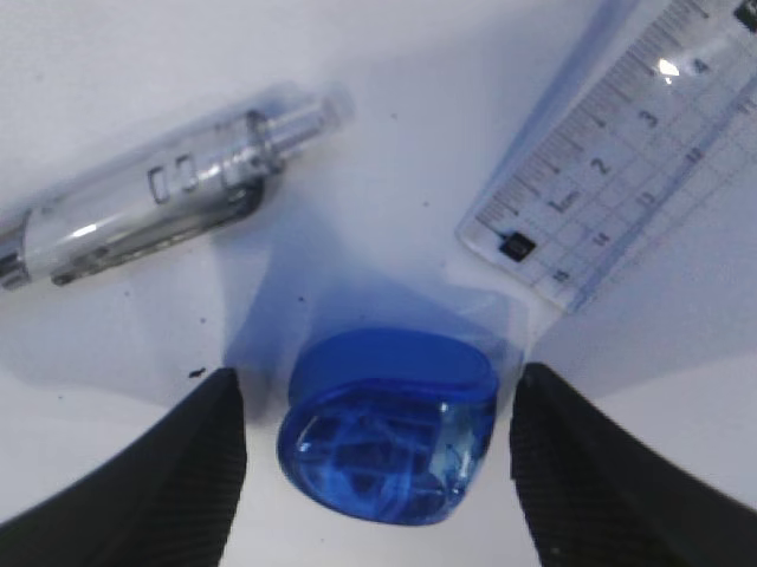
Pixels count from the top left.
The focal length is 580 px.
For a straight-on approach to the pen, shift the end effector 3.3 centimeters to the left and 4.3 centimeters up.
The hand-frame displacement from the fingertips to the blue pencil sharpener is 0.1 centimeters to the right, 0.0 centimeters down and 1.7 centimeters back.
